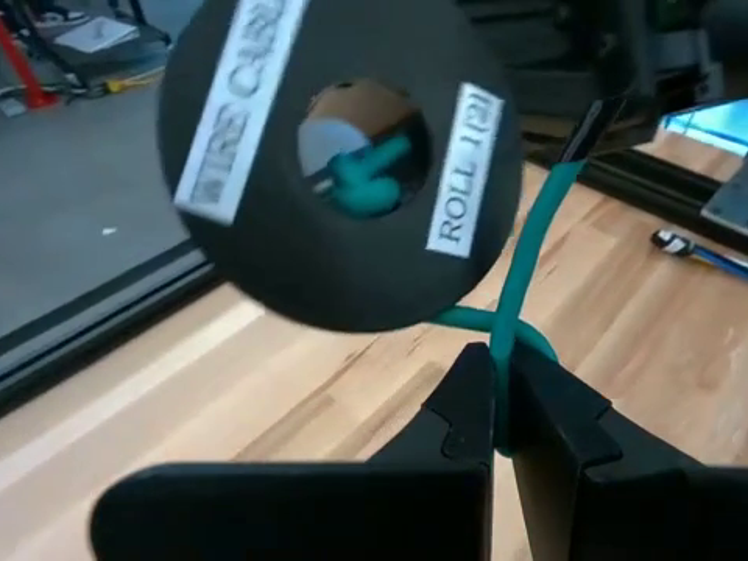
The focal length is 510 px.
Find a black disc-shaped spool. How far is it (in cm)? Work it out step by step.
Pixel: (343, 271)
Edges: (272, 101), (504, 242)
Span in pixels = sqrt((504 - 272)^2 + (242 - 101)^2) = 271 px
Real span ≈ 5.0 cm
Distance from the camera = focal length * real span / span in pixels = 510 * 5.0 / 271 = 9.4 cm
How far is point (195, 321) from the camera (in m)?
0.400
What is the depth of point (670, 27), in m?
0.119
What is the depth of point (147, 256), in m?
1.683
